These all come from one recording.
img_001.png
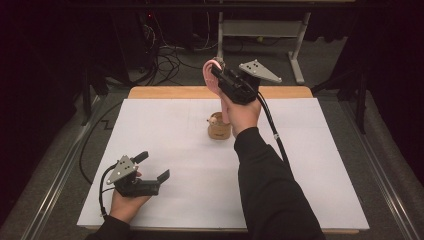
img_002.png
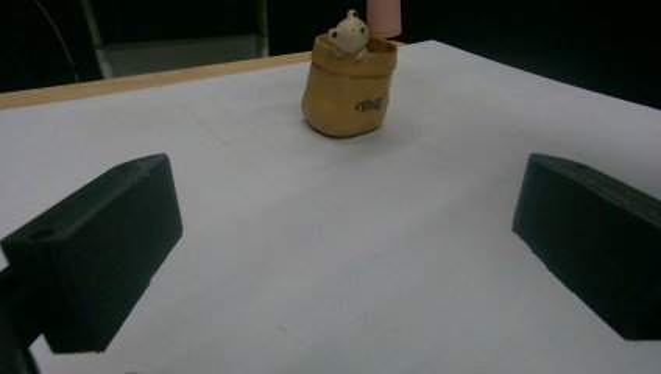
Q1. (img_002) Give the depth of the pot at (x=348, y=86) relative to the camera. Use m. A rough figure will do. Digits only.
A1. 0.29

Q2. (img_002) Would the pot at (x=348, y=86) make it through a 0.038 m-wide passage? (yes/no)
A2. No.

